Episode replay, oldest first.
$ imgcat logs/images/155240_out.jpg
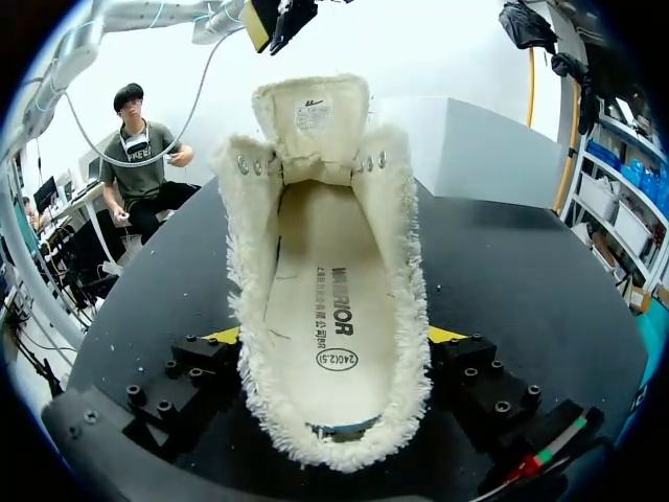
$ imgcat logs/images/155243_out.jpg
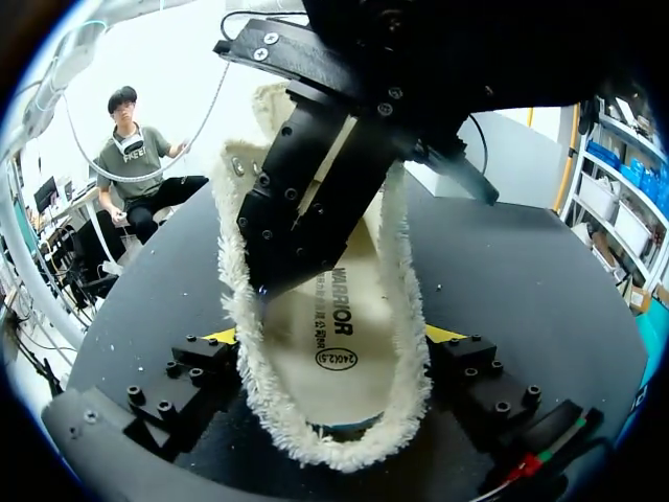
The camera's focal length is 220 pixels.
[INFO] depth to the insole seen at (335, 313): 5 inches
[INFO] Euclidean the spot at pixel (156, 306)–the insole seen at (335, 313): 6 inches
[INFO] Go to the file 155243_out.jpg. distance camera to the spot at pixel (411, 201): 11 inches
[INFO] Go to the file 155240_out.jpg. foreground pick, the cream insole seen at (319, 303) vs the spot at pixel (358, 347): the spot at pixel (358, 347)
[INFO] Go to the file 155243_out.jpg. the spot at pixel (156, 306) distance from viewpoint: 5 inches
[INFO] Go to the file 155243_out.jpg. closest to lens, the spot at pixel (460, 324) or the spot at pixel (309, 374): the spot at pixel (309, 374)
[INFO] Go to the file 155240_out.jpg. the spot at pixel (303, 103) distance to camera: 5 inches
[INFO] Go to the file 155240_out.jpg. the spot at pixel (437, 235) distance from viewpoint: 8 inches
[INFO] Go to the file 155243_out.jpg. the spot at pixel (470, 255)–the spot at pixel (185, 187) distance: 57 inches
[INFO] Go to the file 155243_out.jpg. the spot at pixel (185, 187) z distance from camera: 43 inches
